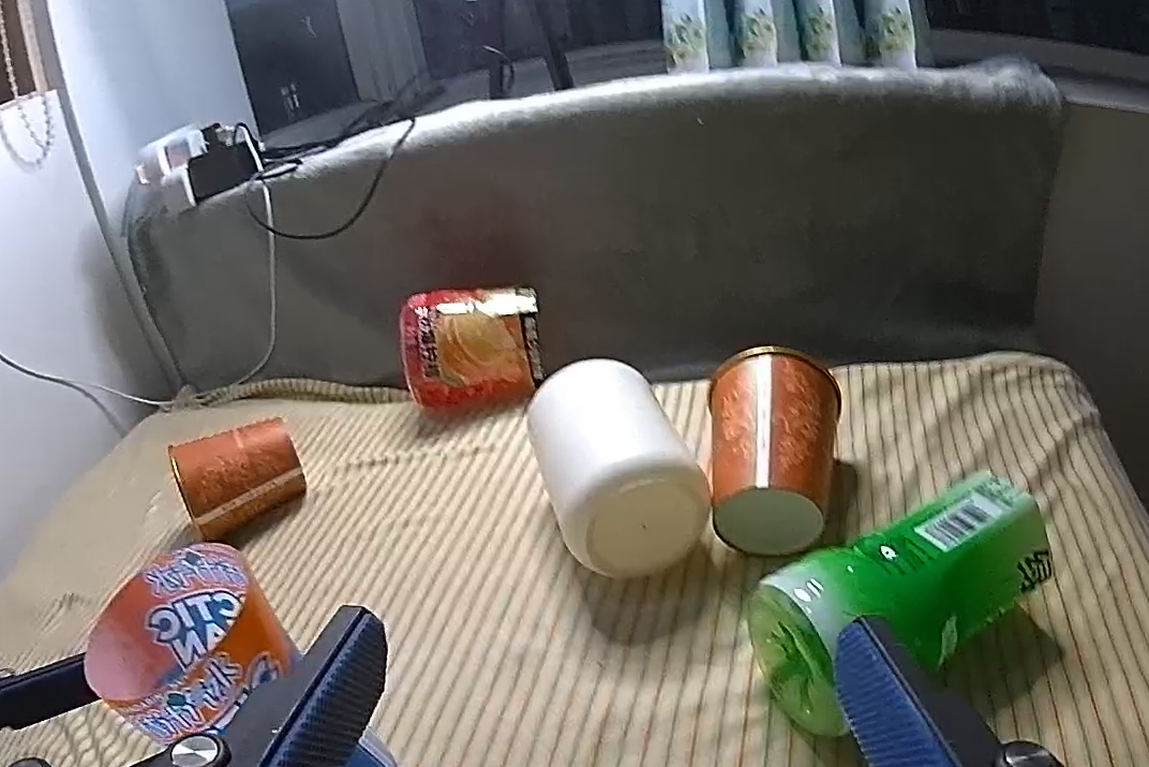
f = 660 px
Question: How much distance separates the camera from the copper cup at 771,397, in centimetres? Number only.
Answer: 30.7

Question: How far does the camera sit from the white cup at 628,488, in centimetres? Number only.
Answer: 27.9

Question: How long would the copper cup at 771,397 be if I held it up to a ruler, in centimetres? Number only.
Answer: 10.3

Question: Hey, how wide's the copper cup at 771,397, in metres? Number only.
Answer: 0.058

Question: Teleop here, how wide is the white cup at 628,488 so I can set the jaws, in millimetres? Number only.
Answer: 65

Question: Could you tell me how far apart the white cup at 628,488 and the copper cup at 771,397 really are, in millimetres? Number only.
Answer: 85

